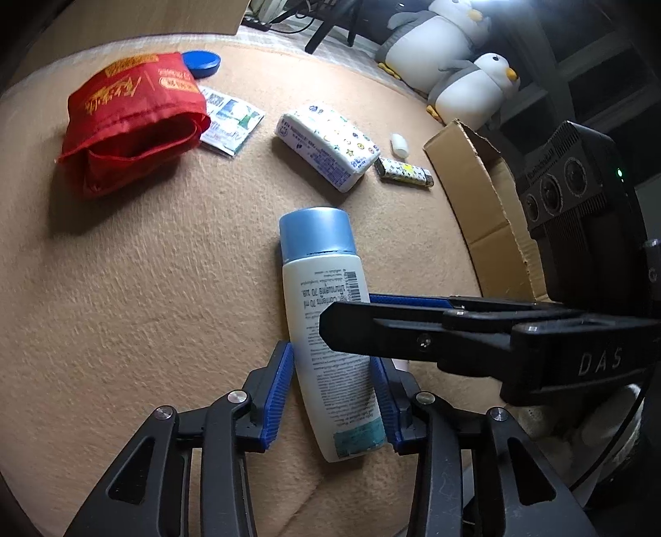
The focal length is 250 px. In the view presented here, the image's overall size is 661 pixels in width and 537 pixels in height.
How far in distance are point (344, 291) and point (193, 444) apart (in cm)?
9.5

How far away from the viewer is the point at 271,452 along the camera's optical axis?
4.35 inches

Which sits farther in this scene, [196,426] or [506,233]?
[506,233]

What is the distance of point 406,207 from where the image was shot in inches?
8.82

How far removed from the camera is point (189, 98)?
0.107 m

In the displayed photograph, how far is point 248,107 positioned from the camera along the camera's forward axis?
17.1cm

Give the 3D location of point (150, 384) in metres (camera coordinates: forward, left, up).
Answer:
(0.093, 0.085, -0.050)

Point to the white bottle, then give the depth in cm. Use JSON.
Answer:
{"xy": [334, 382], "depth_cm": 11.3}

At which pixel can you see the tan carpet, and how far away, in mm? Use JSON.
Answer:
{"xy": [145, 310], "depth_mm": 102}

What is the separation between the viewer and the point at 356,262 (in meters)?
0.134

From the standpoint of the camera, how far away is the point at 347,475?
0.400 ft

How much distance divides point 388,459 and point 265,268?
0.147 m

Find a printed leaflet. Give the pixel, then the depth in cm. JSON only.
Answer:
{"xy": [231, 124], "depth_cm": 15.7}

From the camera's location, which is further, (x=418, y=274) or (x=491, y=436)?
(x=418, y=274)

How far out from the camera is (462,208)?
0.258 metres

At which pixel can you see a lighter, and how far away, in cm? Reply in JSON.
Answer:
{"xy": [403, 172], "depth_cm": 22.9}

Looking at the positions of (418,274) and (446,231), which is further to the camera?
(446,231)

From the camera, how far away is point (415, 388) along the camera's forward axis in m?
0.083

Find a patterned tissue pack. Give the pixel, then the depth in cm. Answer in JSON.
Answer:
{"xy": [329, 146], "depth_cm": 16.1}

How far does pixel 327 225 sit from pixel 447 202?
0.209 m

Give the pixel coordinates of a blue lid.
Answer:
(201, 64)

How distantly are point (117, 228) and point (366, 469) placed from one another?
206 millimetres

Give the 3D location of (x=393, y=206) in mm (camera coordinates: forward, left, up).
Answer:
(215, -59, 66)
